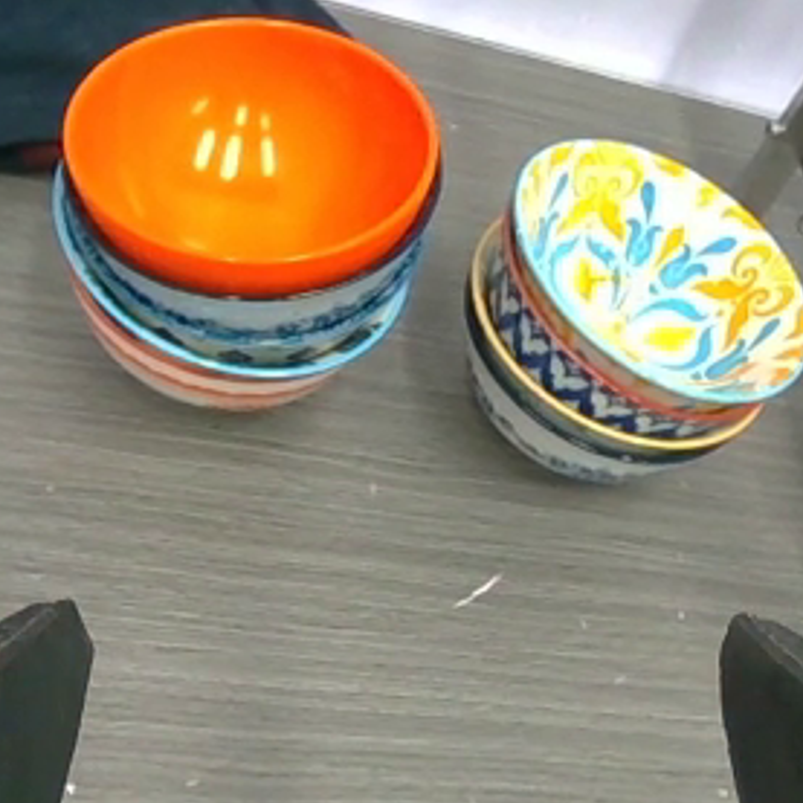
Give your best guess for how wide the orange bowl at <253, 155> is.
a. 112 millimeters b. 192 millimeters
a
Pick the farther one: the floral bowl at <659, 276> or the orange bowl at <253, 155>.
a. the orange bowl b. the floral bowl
b
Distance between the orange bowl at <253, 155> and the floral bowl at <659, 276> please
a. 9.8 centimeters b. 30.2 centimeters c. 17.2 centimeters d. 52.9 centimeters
c
